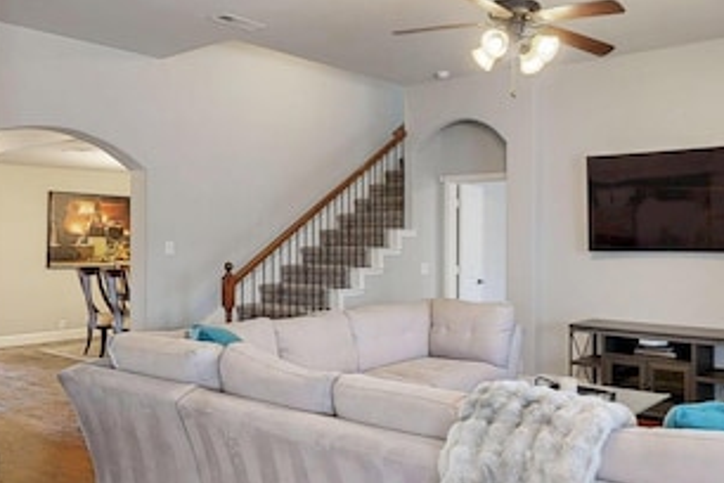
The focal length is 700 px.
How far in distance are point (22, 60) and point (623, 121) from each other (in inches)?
177

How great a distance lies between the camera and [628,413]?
1846mm

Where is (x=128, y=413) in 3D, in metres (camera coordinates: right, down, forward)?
(-0.96, 0.74, 3.32)

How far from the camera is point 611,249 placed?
5.53m

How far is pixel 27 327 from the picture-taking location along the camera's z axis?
1036cm

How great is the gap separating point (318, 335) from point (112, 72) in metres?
2.90

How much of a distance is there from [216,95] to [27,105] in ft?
5.25

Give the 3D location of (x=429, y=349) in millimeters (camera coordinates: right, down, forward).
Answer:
(536, 816, 5364)

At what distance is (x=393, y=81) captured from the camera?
673 cm

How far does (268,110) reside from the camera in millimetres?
7231

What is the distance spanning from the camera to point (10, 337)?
33.3 feet

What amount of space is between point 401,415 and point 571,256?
159 inches

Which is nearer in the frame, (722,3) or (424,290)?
(722,3)

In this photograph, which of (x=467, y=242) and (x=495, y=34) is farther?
(x=467, y=242)

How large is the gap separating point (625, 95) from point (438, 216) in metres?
2.56

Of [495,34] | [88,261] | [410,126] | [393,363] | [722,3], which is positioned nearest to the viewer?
[495,34]

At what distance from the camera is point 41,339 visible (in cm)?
1041

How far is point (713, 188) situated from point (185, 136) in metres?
4.48

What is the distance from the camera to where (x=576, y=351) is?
563 cm

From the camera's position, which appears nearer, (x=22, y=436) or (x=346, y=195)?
(x=22, y=436)

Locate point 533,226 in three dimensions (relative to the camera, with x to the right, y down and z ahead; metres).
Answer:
(1.53, -0.14, 6.07)

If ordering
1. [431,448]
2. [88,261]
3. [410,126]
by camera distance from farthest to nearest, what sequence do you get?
[88,261]
[410,126]
[431,448]

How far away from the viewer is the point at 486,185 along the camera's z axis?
767cm
